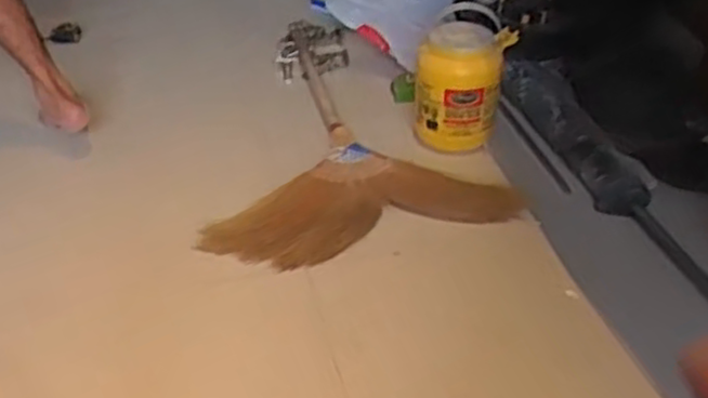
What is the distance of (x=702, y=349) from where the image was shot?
24.5 cm

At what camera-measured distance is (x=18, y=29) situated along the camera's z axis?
4.682 feet

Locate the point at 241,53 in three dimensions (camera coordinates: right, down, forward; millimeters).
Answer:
(-279, -361, 2010)

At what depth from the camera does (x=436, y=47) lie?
1.50m

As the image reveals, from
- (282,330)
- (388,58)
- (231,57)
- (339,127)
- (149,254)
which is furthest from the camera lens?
(231,57)

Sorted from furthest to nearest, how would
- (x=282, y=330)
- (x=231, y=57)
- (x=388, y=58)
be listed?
1. (x=231, y=57)
2. (x=388, y=58)
3. (x=282, y=330)

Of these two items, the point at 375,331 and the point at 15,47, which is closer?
the point at 375,331

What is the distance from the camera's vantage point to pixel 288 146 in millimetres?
1637

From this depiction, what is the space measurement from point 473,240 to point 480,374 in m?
0.29

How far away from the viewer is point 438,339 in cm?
118.8

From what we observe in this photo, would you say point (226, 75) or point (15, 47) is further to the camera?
point (226, 75)

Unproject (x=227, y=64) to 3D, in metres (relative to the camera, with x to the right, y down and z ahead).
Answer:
(-0.312, -0.333, 1.996)

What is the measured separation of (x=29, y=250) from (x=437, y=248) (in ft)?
2.37

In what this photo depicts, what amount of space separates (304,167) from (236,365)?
0.54m

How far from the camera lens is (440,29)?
1.49 metres

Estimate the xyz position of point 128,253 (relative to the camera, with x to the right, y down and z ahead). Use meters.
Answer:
(-0.379, 0.091, 1.327)

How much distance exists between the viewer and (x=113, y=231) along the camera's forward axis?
4.651 ft

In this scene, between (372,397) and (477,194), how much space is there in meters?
0.44

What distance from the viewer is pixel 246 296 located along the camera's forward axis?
4.098 feet

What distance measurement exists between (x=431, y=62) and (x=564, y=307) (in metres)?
0.54

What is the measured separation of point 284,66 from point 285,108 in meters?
0.17

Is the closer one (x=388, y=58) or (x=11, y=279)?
(x=11, y=279)

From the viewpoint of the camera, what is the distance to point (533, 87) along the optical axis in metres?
1.64
